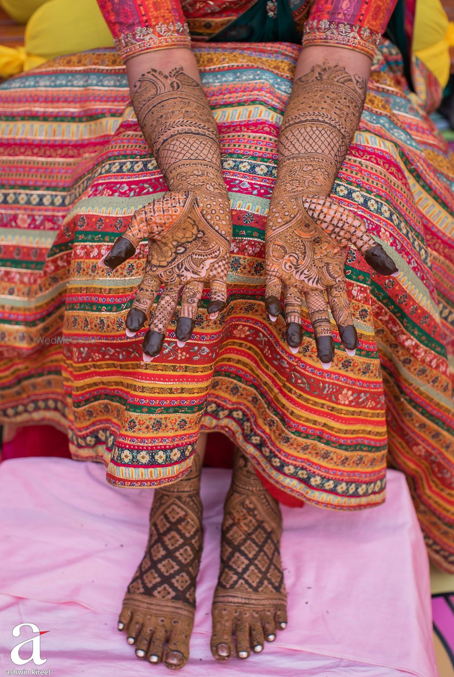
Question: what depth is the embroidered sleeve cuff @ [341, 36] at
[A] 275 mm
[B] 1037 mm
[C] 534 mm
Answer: [B]

